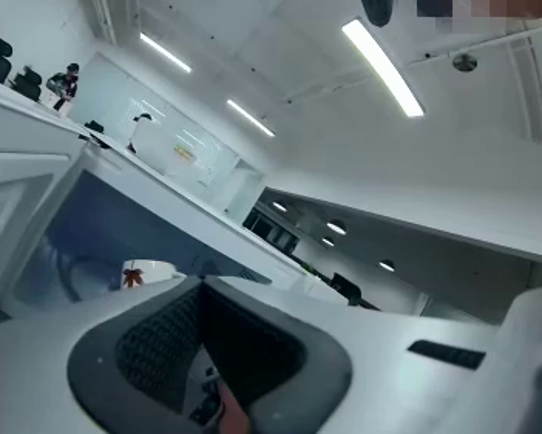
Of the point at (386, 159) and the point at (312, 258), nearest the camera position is the point at (386, 159).
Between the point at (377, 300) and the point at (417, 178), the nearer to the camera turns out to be the point at (417, 178).
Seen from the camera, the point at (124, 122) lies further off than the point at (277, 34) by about 1.08 m.
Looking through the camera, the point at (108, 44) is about 3.48 m away.
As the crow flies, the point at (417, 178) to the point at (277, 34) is 2.99 m.
